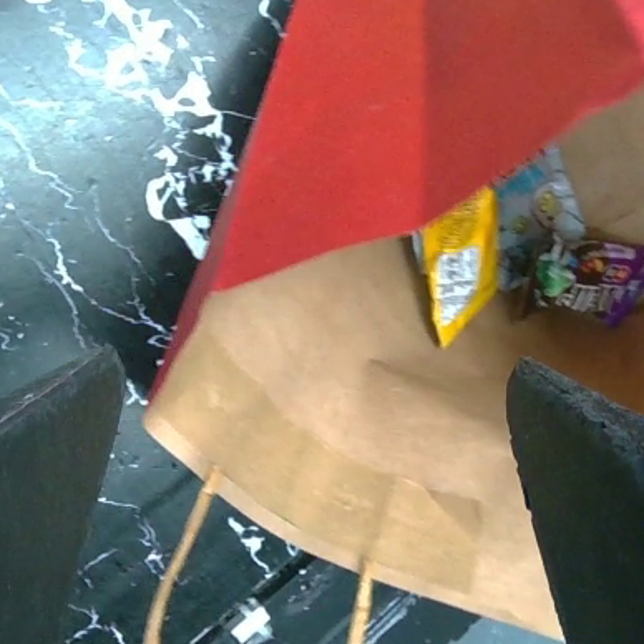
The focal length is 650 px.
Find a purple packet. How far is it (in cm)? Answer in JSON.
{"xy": [598, 278], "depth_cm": 37.3}
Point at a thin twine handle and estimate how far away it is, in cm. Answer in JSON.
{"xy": [151, 643], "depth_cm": 32.9}
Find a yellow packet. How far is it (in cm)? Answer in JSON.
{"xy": [460, 264], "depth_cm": 33.4}
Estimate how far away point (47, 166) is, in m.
0.296
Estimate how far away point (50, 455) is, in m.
0.110
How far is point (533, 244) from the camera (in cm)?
37.8
